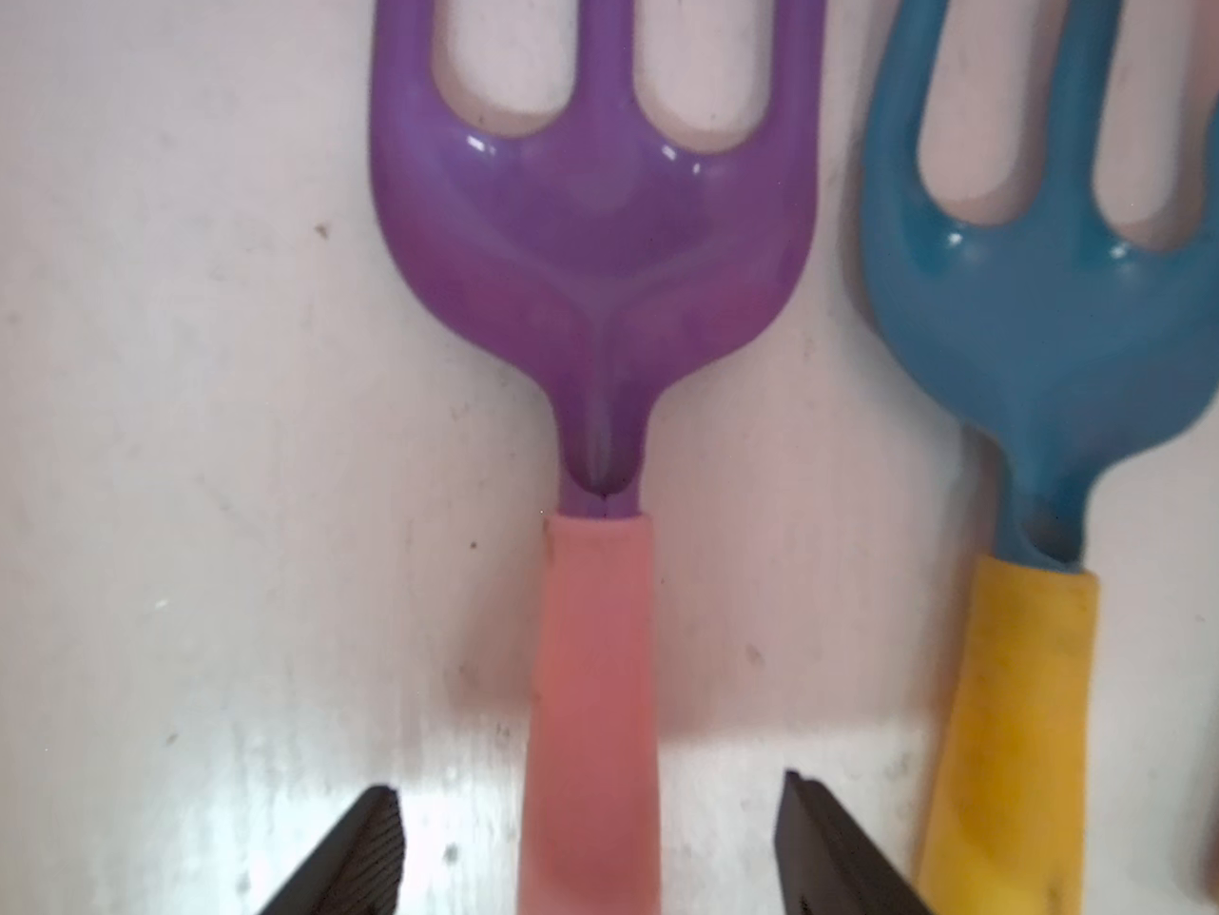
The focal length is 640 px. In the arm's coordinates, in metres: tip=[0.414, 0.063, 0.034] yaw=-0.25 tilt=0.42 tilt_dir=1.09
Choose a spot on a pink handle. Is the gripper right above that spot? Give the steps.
Pink handle: at (595, 722)
Going straight down, the gripper lands at: (607, 818)
Gap right in the image ≈ -0.002 m
Gap up in the image ≈ 0.015 m
Image right, in the arm's axes = (cos(yaw), sin(yaw)) = (cos(-0.25), sin(-0.25)) = (0.969, -0.247)
Image up, in the arm's axes = (-sin(yaw), cos(yaw)) = (0.247, 0.969)
Move = gap right × image right + gap up × image up = -0.002 × (0.969, -0.247) + 0.015 × (0.247, 0.969) = (0.002, 0.015) m
Target = tip + move = (0.414, 0.063) + (0.002, 0.015) = (0.416, 0.078) m
Length of the move = √(0.002² + 0.015²) = 0.015 m
Lined up (within 0.02 m)? 0.015 < 0.02, so yes
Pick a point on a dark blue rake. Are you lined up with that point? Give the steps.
Dark blue rake: at (1041, 309)
Going straight down, the gripper lands at: (607, 818)
Gap right in the image ≈ 0.077 m
Gap up in the image ≈ 0.074 m
Image right, in the arm's axes = (cos(yaw), sin(yaw)) = (cos(-0.25), sin(-0.25)) = (0.969, -0.247)
Image up, in the arm's axes = (-sin(yaw), cos(yaw)) = (0.247, 0.969)
Move = gap right × image right + gap up × image up = 0.077 × (0.969, -0.247) + 0.074 × (0.247, 0.969) = (0.093, 0.053) m
Target = tip + move = (0.414, 0.063) + (0.093, 0.053) = (0.507, 0.116) m
Length of the move = √(0.093² + 0.053²) = 0.107 m
Lined up (within 0.02 m)? 0.107 ≥ 0.02, so no
